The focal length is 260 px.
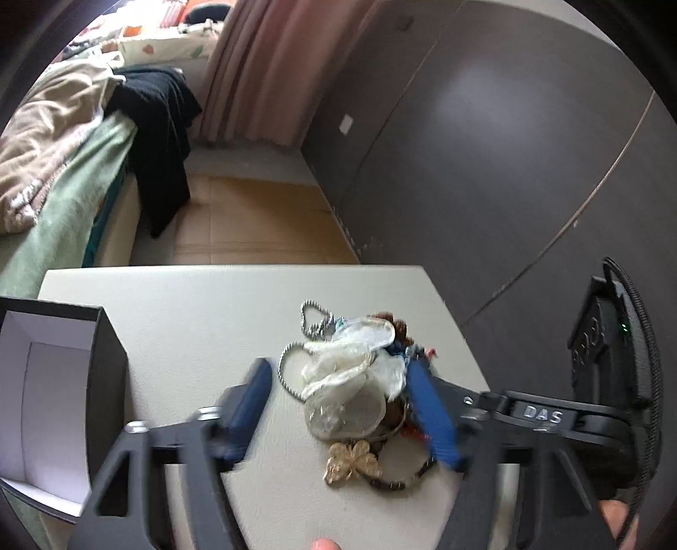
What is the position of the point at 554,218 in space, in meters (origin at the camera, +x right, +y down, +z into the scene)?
(0.470, -0.165, 0.411)

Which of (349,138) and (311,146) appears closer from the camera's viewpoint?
(349,138)

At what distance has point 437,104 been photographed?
0.63m

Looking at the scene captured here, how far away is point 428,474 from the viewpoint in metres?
0.17

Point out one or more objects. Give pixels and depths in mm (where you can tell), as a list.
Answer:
- white table [202, 322]: 176 mm
- gold butterfly pendant [351, 463]: 153 mm
- silver ball chain [313, 322]

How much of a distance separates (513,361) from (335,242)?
2.545ft

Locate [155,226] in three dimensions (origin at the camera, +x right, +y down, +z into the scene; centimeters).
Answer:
(-61.1, -22.5, 68.2)

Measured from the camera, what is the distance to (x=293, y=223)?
1009 millimetres

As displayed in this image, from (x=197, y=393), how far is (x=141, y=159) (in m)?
0.66

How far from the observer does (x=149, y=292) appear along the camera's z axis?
6.55 inches

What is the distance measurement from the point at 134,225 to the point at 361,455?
0.74 m

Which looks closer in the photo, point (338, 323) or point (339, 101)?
point (338, 323)

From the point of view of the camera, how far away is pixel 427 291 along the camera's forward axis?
310mm

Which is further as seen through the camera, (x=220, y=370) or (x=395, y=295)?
(x=395, y=295)

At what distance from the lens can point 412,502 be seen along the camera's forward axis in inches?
5.87

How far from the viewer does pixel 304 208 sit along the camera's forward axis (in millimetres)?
1101

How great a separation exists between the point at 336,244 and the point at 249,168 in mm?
632

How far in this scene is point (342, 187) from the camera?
1.10 m
